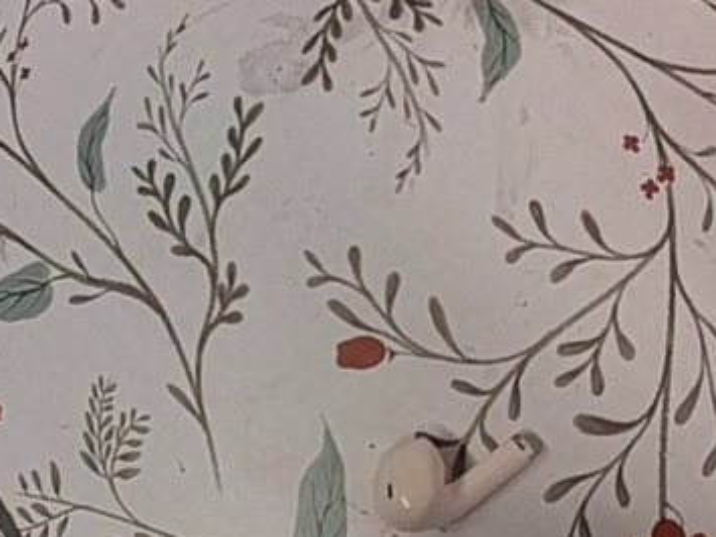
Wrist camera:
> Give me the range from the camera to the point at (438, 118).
5.8in
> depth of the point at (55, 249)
6.6in
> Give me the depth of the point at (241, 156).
6.3in
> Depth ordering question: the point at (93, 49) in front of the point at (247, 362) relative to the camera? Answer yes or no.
no
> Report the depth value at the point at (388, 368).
5.6in
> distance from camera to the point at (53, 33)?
7.2in
